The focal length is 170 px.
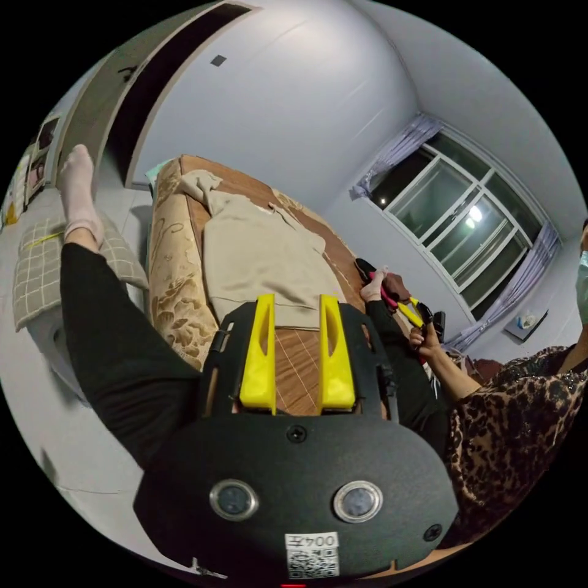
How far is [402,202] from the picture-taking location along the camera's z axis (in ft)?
7.156

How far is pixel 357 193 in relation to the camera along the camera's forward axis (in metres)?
2.471

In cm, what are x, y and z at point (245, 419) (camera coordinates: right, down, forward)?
(-1.7, 4.0, 4.9)

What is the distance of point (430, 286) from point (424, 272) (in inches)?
8.89

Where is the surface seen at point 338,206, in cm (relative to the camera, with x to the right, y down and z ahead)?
(73.9, -164.6, 273.0)

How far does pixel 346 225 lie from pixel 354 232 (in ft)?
0.662

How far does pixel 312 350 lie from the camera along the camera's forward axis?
51.3cm

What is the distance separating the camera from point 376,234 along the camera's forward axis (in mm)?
2410

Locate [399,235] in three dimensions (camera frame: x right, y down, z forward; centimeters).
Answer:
(153.1, -96.3, 219.2)

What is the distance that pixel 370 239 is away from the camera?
8.132 ft

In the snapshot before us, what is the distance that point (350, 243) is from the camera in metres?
2.670

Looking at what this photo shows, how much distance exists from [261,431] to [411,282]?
2.730 m

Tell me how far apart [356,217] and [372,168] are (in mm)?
903

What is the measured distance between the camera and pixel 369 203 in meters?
2.392

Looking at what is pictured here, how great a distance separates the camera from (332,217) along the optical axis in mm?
2837

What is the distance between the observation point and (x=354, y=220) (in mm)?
2599

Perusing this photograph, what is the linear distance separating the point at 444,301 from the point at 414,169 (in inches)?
84.26

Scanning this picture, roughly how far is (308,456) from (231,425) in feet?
0.090
